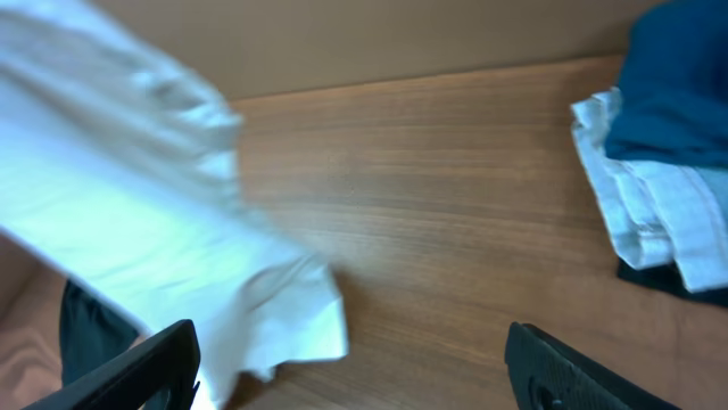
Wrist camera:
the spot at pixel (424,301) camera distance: 39.5 centimetres
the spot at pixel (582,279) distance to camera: 34.0 centimetres
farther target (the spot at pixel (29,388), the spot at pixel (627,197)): The spot at pixel (29,388)
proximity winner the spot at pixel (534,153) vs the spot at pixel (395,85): The spot at pixel (534,153)
